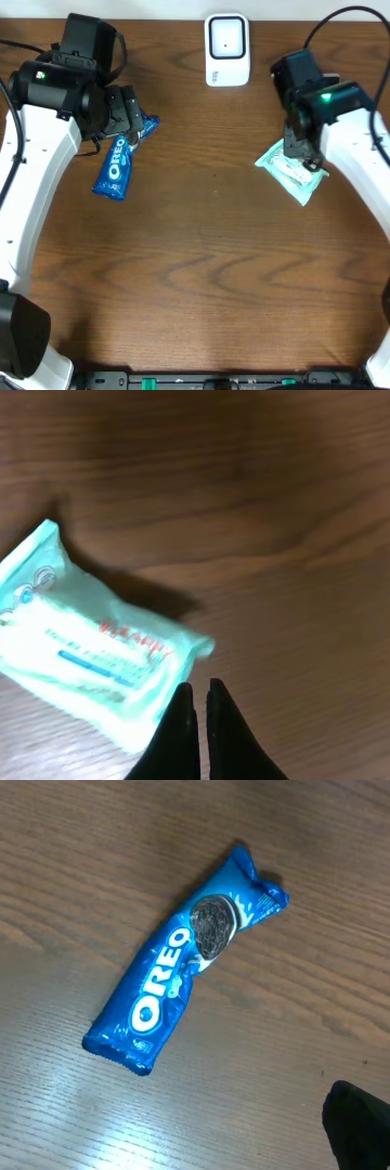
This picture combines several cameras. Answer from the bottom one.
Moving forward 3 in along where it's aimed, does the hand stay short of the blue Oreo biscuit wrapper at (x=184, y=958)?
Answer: Yes
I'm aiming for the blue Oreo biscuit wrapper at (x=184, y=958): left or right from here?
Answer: right
